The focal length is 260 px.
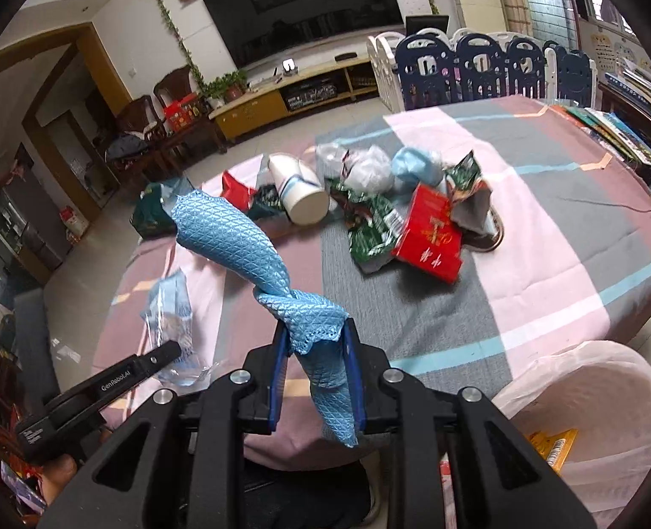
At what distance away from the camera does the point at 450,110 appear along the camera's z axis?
1.467ft

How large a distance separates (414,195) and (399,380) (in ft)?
0.72

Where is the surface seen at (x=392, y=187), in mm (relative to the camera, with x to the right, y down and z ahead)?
(84, -96, 311)

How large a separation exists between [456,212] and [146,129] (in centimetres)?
297.5

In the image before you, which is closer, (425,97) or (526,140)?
(526,140)

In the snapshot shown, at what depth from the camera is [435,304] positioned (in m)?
0.21

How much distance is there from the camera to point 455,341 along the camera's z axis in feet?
0.61

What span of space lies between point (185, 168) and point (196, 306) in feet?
8.59

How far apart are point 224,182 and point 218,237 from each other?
337 millimetres

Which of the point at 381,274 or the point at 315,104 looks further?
the point at 315,104

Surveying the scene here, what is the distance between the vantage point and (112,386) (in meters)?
0.11

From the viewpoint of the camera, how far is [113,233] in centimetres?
220.3

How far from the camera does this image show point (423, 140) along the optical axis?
0.39m

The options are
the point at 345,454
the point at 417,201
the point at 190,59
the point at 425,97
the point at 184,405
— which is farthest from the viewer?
the point at 190,59

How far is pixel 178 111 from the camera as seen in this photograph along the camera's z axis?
177.0 centimetres

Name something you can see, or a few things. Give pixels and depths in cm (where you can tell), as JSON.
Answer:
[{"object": "twisted blue cloth", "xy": [245, 249], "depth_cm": 10.8}, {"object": "lined bin", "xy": [593, 393]}]

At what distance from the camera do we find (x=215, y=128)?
2.00m

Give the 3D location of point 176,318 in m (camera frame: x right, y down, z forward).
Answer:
(-0.151, 0.056, 0.230)
